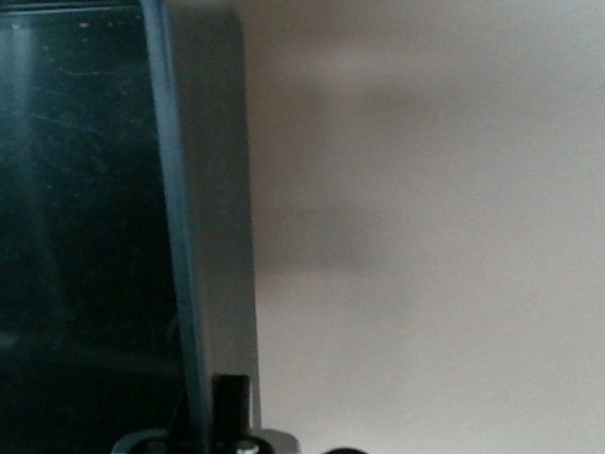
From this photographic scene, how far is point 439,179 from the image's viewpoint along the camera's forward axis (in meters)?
0.23

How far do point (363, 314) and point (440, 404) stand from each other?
6.3 centimetres

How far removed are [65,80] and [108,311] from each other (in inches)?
4.14

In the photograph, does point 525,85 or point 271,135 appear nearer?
point 525,85

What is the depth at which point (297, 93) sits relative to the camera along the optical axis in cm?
22.9

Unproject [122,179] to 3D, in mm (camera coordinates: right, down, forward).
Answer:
(-76, -20, 227)

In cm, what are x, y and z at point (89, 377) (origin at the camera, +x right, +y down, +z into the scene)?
(-10.2, 7.2, 26.1)

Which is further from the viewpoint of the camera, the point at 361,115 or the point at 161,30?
the point at 361,115

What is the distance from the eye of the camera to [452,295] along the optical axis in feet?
0.84

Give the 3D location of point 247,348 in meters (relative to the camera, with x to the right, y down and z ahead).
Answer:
(-0.018, 0.040, 0.184)

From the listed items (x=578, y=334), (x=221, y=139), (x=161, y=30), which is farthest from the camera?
(x=578, y=334)

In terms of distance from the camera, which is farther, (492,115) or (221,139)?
(492,115)

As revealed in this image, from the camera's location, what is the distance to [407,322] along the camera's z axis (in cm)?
26.8

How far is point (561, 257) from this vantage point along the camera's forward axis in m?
0.24

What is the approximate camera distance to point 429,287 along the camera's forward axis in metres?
0.26

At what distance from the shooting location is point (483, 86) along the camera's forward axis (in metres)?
0.21

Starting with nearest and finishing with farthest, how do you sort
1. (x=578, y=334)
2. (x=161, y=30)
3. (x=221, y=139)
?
1. (x=161, y=30)
2. (x=221, y=139)
3. (x=578, y=334)

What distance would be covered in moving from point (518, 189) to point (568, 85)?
4.4 cm

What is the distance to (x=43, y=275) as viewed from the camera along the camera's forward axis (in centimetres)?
24.9

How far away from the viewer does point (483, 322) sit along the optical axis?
0.851 ft

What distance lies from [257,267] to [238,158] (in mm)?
116

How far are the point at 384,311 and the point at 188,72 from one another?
0.600 feet

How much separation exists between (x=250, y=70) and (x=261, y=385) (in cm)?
17.0
